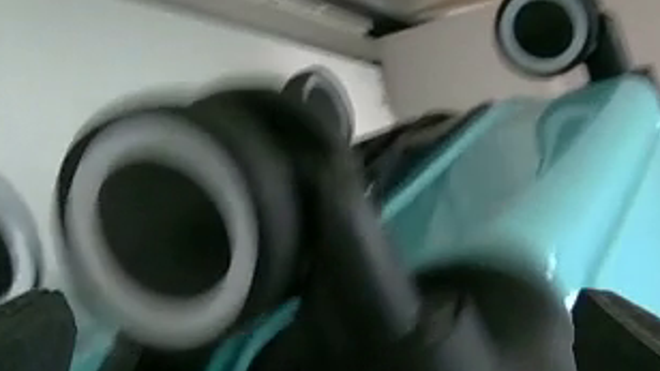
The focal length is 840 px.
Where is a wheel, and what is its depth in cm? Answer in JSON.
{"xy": [549, 18], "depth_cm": 44.1}
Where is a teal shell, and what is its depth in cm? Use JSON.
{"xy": [577, 191], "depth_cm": 26.6}
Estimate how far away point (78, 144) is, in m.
0.17
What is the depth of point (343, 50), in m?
0.70
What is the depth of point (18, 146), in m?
0.33
